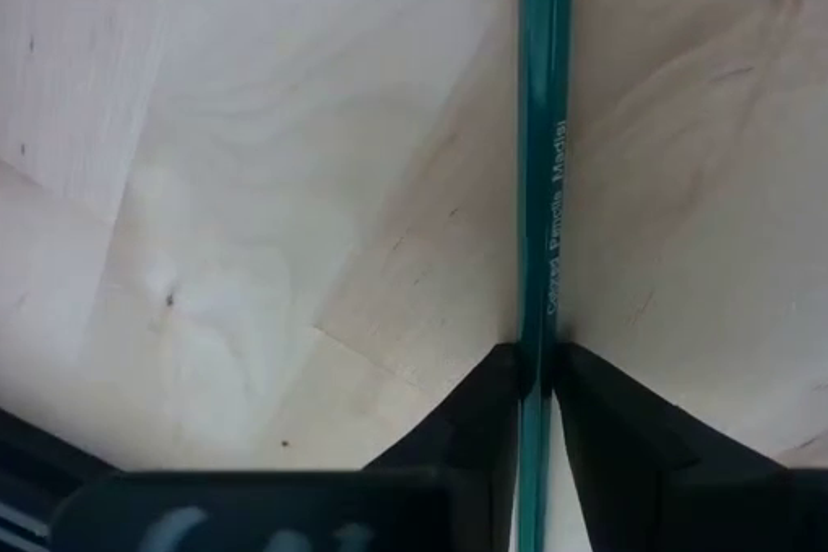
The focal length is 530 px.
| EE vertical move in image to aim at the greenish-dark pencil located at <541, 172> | Up |
